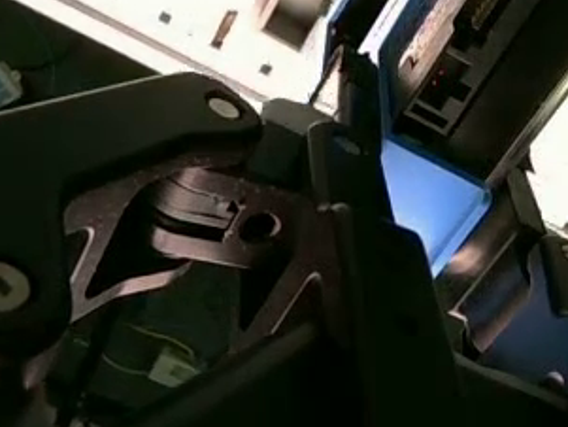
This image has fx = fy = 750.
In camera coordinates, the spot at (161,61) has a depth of 55.6cm.
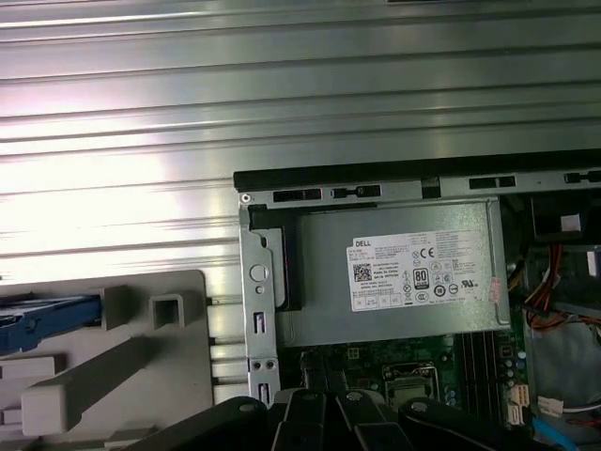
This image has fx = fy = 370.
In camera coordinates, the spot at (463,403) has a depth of 34.9cm.
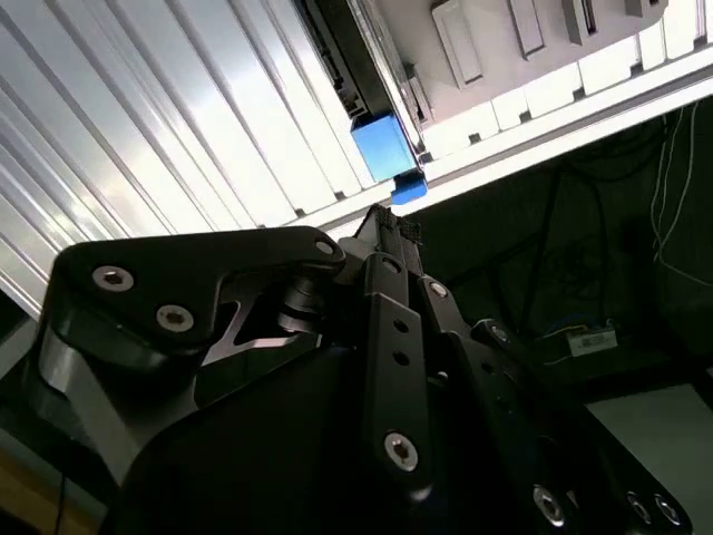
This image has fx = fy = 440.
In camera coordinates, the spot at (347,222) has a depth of 39.4cm.
